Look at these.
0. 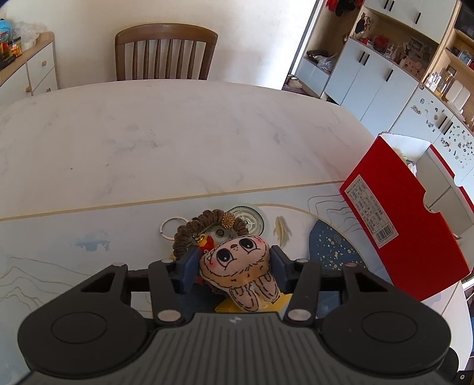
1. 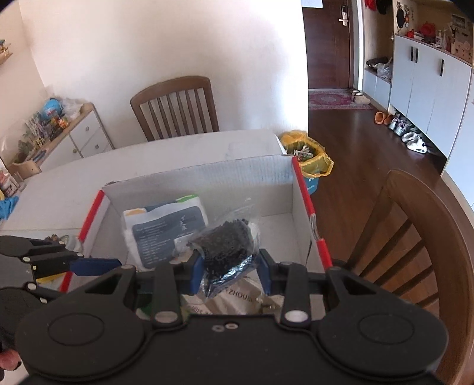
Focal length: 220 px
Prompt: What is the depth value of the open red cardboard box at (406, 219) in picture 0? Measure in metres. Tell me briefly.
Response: Looks like 0.21 m.

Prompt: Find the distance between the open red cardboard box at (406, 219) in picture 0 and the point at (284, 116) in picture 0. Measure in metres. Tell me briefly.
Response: 0.29 m or so.

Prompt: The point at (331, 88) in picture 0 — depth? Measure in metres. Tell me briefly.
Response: Maybe 2.18 m.

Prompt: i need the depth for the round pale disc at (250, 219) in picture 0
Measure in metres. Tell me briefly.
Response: 0.22 m.

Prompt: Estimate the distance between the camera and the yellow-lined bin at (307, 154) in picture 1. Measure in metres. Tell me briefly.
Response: Estimated at 1.18 m.

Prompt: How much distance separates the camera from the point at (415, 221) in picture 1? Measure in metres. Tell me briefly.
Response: 0.29 m or so.

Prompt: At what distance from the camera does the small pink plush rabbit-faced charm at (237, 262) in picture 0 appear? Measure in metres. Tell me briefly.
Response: Somewhere near 0.14 m.

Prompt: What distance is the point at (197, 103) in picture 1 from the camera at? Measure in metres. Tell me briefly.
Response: Maybe 1.07 m.

